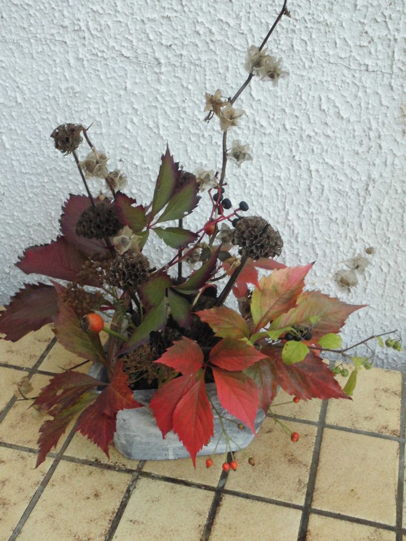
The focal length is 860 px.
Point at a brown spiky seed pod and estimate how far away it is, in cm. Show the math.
Position in the image: (256, 238)
Edge pixels: (235, 226), (280, 251)
Size in pixels = √((280 - 235)² + (251 - 226)²) = 51 px
True size ≈ 5.6 cm
Distance = focal length × true size / size in pixels = 860 × 5.6 / 51 = 94.4 cm
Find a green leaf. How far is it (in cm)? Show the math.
Position in the image: (164, 183)
Edge pixels: (153, 217), (168, 147)
Size in pixels = √((168 - 153)² + (217 - 147)²) = 72 px
True size ≈ 8.5 cm
Distance = focal length × true size / size in pixels = 860 × 8.5 / 72 = 101.5 cm
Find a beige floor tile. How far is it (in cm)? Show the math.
Position in the image: (357, 476)
Edge pixels: (325, 428), (390, 524)
Size in pixels = √((390 - 325)² + (524 - 428)²) = 116 px
True size ≈ 15.1 cm
Distance = focal length × true size / size in pixels = 860 × 15.1 / 116 = 111.9 cm
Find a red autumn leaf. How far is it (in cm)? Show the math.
Position in the image: (107, 409)
Edge pixels: (92, 441), (121, 360)
Size in pixels = √((121 - 92)² + (441 - 360)²) = 86 px
True size ≈ 9.9 cm
Distance = focal length × true size / size in pixels = 860 × 9.9 / 86 = 99.0 cm
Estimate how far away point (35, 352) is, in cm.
135.2
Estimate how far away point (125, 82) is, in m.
1.20
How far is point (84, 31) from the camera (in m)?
1.18
